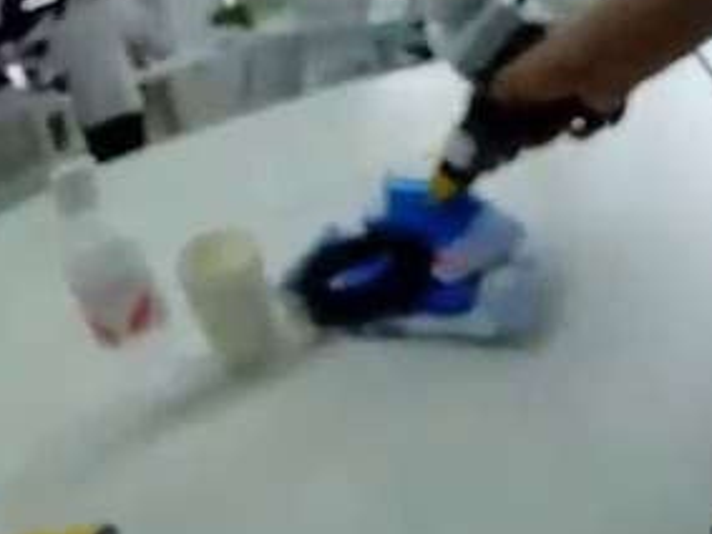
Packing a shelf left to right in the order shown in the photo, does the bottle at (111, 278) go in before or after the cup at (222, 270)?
before

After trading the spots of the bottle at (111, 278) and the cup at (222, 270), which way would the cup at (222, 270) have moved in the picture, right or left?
left

